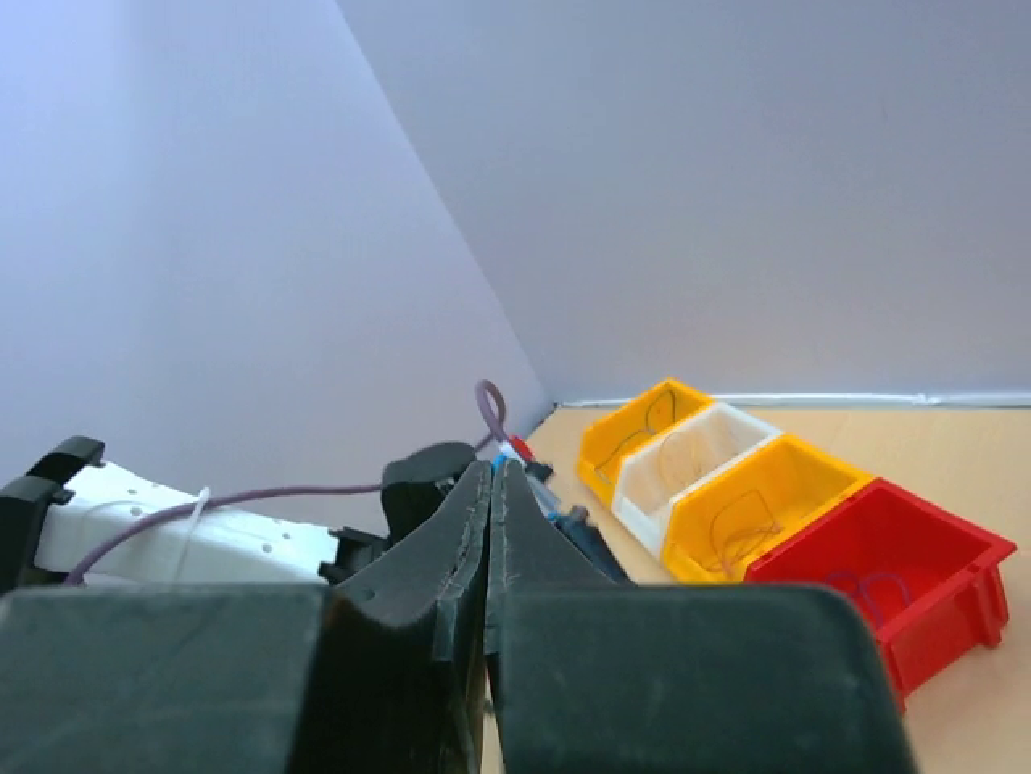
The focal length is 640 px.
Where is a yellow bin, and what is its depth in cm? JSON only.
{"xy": [785, 484], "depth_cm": 65.0}
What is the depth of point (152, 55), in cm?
76.0
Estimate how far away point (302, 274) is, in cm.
88.2
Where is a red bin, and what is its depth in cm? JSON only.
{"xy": [919, 568], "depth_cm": 53.0}
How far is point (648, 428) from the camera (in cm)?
85.1
